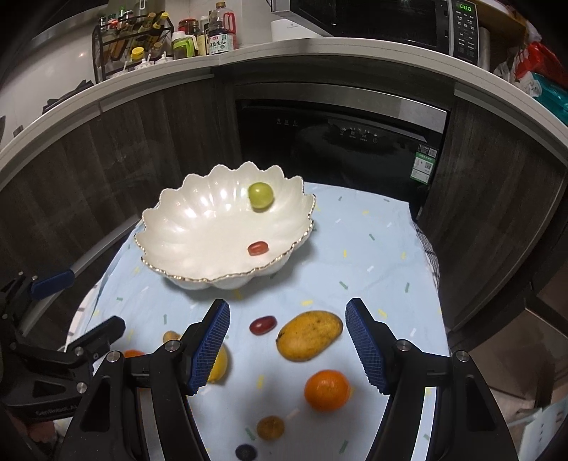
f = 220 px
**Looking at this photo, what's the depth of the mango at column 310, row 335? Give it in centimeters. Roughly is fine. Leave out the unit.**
21

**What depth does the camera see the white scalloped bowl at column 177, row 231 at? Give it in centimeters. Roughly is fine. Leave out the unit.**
35

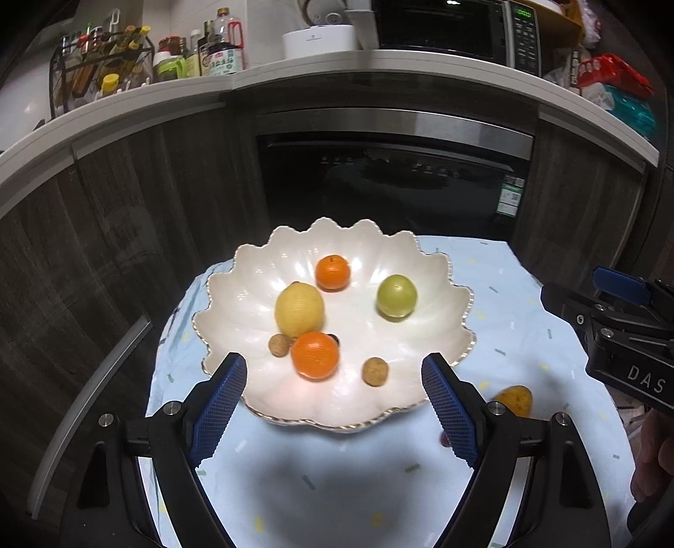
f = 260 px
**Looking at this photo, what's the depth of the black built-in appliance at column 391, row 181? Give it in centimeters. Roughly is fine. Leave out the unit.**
48

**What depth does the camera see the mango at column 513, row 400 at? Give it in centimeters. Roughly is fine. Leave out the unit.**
18

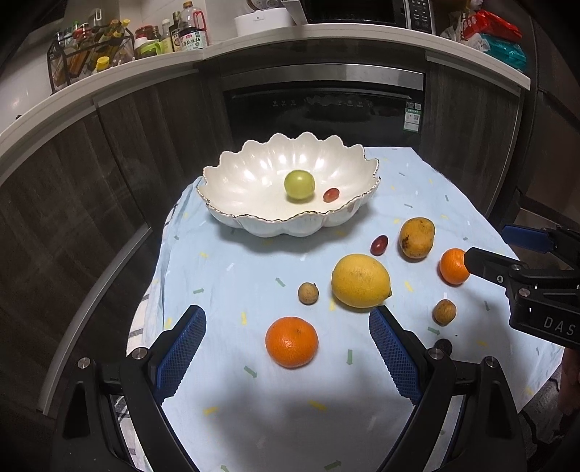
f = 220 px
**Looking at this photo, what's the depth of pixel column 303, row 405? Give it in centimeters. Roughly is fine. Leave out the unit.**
16

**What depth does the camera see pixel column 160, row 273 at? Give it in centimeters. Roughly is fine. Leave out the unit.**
27

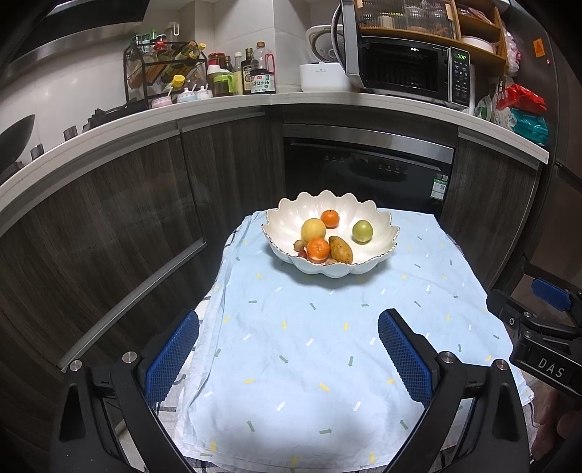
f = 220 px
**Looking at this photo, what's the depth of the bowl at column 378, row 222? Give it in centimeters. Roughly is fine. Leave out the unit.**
49

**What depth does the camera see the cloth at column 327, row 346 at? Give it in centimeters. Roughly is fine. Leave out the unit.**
30

